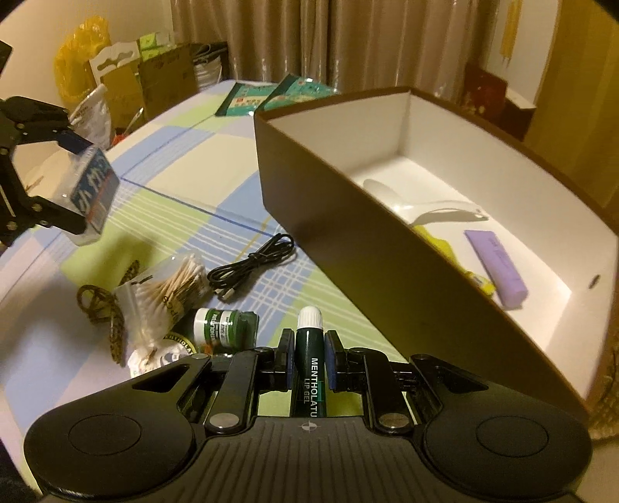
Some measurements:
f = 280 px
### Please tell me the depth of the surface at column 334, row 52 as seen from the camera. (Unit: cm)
~112.1 cm

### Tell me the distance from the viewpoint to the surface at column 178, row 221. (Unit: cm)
~32.9 cm

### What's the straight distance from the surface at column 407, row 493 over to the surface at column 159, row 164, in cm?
~50.2 cm

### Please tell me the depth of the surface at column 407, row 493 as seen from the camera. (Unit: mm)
~36 mm

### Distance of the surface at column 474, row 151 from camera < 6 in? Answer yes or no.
no

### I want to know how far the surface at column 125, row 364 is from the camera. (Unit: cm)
~21.8 cm

